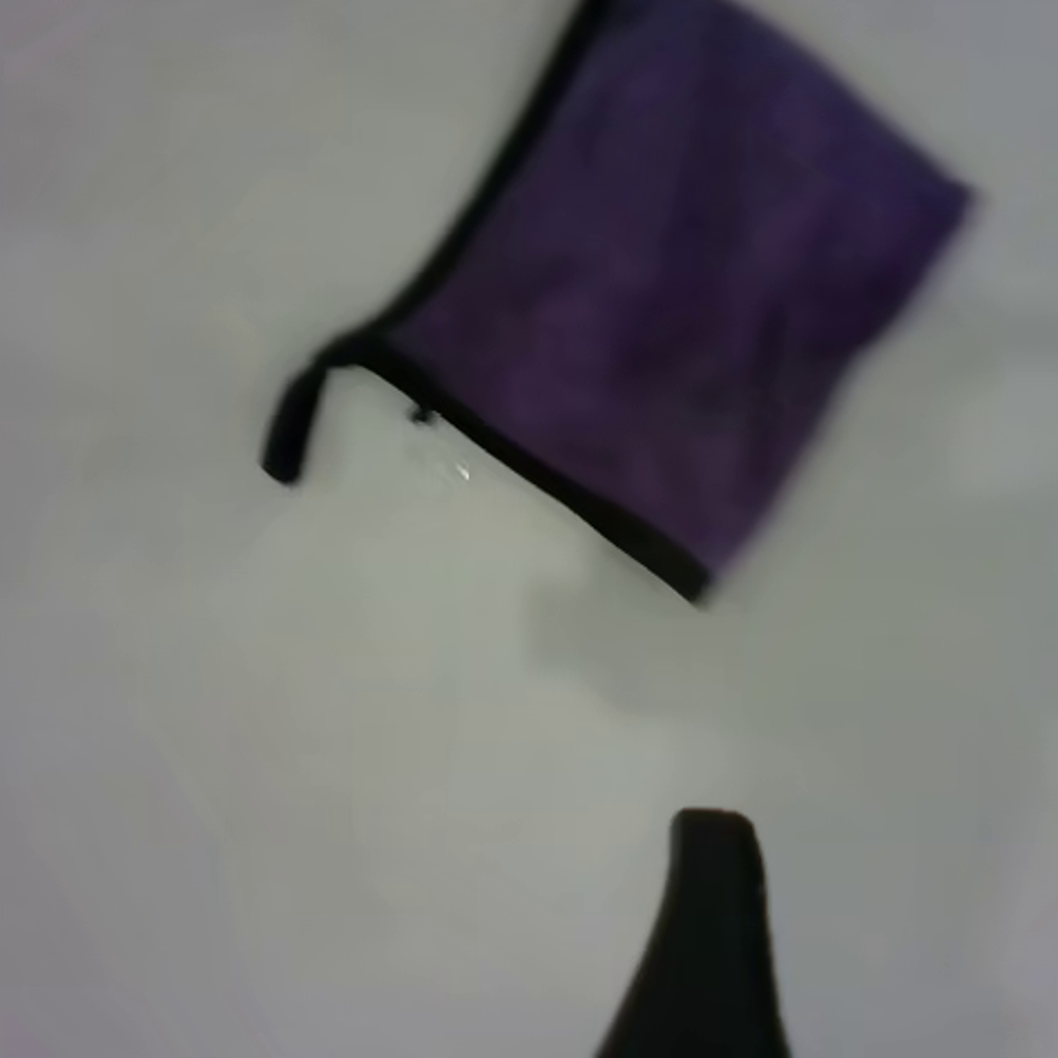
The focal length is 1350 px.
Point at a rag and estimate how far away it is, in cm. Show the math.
Position in the image: (677, 286)
Edge pixels: (467, 209), (798, 459)
Size in the image = sqrt((798 - 467)^2 + (459 - 209)^2) = 415 px
Physical size ≈ 10.7 cm
Distance = focal length * physical size / size in the image = 1350 * 10.7 / 415 = 34.8 cm
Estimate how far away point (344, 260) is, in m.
0.350
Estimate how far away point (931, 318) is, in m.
0.352
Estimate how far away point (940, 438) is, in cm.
35.5
